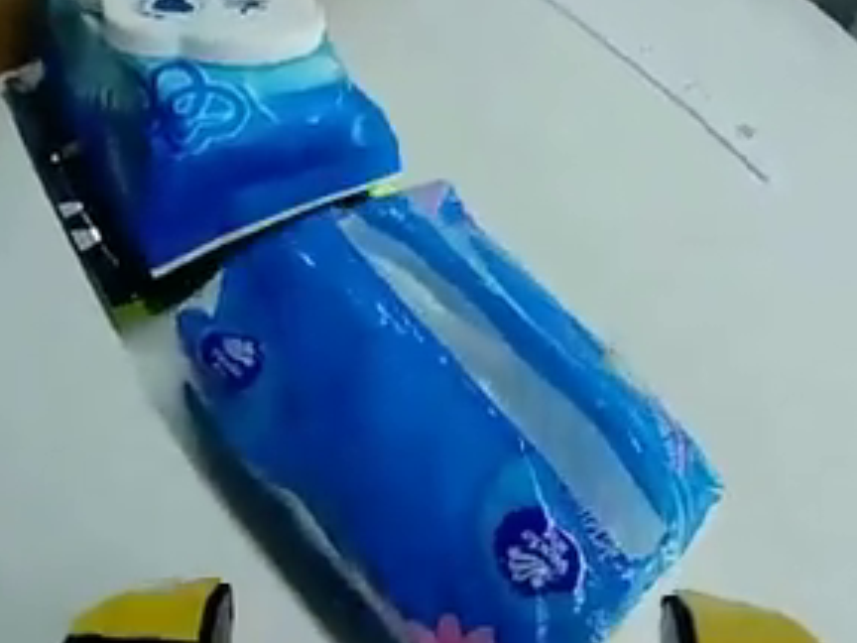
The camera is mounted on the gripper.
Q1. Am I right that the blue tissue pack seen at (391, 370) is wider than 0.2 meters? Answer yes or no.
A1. No

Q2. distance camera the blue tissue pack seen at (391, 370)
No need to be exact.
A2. Roughly 14 centimeters from the viewpoint.

